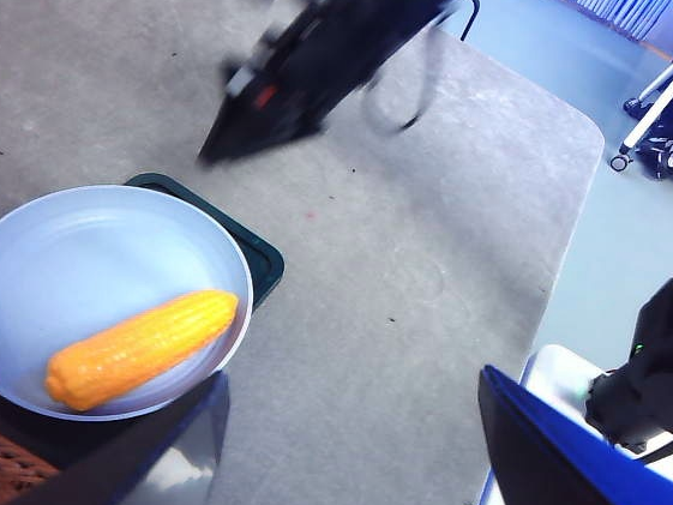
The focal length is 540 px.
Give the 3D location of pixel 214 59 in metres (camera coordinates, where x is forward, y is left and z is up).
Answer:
(0.668, 0.148, 0.234)

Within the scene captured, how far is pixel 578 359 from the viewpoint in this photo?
54.3 centimetres

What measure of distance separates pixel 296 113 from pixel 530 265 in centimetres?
33.8

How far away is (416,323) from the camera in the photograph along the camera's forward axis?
0.516 metres

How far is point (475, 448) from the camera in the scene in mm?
456

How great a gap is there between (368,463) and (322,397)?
0.205 ft

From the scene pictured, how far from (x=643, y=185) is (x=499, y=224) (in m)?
2.044

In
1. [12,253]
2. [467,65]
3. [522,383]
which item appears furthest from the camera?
[467,65]

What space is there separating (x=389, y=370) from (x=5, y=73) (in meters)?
0.480

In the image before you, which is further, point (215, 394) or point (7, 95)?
point (7, 95)

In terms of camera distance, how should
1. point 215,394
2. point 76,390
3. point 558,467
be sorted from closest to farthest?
1. point 558,467
2. point 215,394
3. point 76,390

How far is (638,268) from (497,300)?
1.697 meters

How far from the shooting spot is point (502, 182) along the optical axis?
68.1 centimetres

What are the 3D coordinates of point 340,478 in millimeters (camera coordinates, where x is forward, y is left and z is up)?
(411, -3, -170)

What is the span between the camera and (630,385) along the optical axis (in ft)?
1.461

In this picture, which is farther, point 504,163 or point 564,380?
point 504,163

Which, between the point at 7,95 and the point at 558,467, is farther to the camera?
the point at 7,95

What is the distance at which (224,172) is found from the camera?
22.22 inches

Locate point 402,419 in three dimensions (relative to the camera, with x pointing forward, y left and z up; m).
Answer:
(0.453, -0.055, -0.139)

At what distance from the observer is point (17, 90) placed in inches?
21.75

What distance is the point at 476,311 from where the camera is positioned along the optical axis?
0.544 metres

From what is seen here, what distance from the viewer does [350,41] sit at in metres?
0.377

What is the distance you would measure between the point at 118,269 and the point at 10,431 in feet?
0.470
